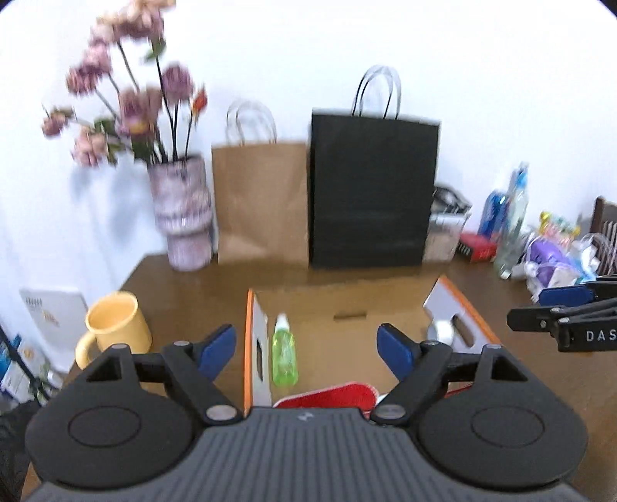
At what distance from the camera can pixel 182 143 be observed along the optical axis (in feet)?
1.875

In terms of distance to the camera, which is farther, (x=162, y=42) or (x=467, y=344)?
(x=467, y=344)

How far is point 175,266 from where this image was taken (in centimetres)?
61.0

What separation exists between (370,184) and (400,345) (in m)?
0.473

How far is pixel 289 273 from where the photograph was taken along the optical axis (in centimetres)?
60.2

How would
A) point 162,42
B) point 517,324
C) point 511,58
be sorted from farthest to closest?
point 511,58, point 162,42, point 517,324

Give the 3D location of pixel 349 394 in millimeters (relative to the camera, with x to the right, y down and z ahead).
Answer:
(50, 165, 316)

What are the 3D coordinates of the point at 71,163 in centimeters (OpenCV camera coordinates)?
(-64.6, -25.6, 55.6)

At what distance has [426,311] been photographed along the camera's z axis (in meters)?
0.488

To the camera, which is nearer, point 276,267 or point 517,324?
point 517,324

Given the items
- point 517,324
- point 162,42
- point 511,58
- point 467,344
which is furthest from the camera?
point 511,58

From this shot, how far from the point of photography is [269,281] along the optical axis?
57.8 centimetres

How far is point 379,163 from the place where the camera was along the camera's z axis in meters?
0.523

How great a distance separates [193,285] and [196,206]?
16.1cm

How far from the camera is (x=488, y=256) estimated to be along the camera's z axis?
65.1 cm

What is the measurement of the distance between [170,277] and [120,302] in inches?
7.62

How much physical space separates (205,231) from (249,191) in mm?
131

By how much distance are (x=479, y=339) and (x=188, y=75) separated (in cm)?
59.9

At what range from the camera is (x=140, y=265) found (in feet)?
2.042

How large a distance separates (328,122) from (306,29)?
23.9cm

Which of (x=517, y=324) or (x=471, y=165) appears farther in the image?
(x=471, y=165)

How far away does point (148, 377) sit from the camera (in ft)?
0.279

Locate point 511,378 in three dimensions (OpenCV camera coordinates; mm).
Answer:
(68, 40, 71)
